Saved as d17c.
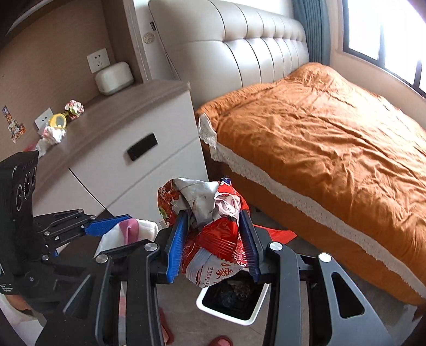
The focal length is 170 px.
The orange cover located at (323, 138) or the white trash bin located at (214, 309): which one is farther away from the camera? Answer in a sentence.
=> The orange cover is the farther one.
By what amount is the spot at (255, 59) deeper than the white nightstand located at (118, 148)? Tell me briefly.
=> 45.0 cm farther.
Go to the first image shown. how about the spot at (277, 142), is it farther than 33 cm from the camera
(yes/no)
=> Yes.
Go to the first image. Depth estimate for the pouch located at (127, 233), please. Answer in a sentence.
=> I'd estimate 14.2 cm.
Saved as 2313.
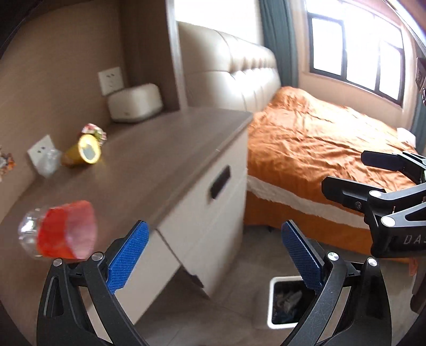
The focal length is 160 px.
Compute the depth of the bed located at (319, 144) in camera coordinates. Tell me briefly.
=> Estimated at 74.9 cm.
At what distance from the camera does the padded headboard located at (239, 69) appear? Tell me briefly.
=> Depth: 78.9 cm.
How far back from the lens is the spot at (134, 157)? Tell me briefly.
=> Approximately 25.0 cm.
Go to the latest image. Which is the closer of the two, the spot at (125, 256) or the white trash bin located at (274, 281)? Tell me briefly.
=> The spot at (125, 256), I think.
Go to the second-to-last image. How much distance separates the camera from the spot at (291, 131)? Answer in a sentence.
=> It's about 61.2 cm away.
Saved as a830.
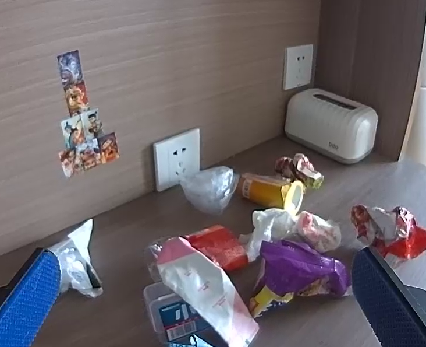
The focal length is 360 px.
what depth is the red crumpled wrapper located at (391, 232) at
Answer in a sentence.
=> I'd say 39.3 cm.
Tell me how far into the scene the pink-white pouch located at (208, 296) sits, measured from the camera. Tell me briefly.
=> About 32.7 cm from the camera.
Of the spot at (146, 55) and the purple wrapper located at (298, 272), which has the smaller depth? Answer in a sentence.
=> The nearer one is the purple wrapper located at (298, 272).
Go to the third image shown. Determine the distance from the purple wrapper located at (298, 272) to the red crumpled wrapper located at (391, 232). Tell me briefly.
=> Somewhere around 15.1 cm.
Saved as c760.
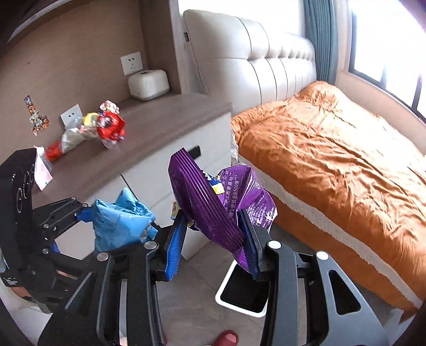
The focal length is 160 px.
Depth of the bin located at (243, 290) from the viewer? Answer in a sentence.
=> I'd estimate 54.4 cm.
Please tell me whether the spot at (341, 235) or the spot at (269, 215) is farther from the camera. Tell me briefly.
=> The spot at (341, 235).
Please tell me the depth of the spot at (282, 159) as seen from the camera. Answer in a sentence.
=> The depth is 63.9 cm.
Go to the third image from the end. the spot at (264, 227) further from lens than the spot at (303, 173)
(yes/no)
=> Yes.
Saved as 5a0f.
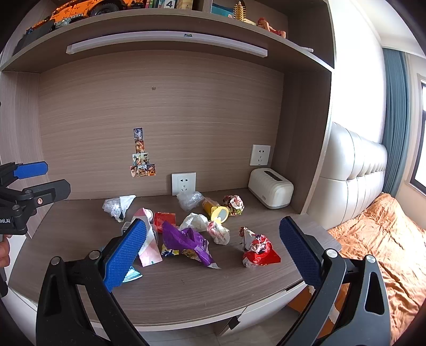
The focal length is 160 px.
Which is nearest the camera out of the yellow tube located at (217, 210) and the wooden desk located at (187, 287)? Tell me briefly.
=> The wooden desk, it seems.
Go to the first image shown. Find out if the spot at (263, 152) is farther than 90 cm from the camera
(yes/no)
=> No.
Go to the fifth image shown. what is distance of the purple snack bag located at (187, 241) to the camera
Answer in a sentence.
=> It's about 29.1 cm away.
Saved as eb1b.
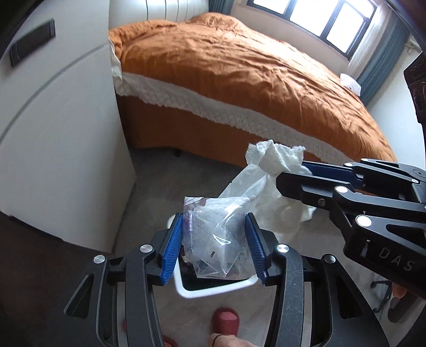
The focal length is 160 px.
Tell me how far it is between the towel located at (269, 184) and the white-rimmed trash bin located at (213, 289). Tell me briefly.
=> Around 32.1 cm.
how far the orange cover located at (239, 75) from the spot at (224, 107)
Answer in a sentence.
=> It comes to 11.2 cm.
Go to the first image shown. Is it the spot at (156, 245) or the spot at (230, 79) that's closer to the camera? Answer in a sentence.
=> The spot at (156, 245) is in front.
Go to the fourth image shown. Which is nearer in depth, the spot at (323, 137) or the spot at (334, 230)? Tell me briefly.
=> Should be the spot at (334, 230).
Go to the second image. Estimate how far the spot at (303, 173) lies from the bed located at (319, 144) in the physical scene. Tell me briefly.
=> Estimated: 31.2 cm.
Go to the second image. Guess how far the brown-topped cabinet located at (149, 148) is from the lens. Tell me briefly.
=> About 26.6 cm.
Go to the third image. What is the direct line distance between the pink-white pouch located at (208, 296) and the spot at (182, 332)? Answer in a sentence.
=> My estimate is 4.7 cm.
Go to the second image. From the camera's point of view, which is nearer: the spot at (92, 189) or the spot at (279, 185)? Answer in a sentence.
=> Pretty sure it's the spot at (92, 189).
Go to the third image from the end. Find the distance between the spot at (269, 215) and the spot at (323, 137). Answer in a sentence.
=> I'd say 86.0 cm.
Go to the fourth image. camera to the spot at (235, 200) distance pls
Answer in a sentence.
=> It's about 12.1 cm away.
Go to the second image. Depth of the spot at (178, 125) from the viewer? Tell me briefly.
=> Roughly 33.7 cm.
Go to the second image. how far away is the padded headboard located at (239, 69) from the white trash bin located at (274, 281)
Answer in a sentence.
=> That's roughly 105.5 cm.
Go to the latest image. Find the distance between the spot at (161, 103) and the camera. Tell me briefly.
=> 45.7 cm.
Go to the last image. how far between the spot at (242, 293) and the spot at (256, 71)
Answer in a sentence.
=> I get 84.4 cm.
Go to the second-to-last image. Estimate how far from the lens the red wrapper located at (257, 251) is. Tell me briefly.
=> Looks like 30.0 cm.
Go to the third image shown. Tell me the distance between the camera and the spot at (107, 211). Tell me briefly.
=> Estimated at 52.0 cm.
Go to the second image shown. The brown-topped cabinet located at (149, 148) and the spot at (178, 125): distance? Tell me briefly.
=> Roughly 10.1 cm in a straight line.
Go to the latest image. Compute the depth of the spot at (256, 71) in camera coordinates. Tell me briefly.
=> 43.7 cm.
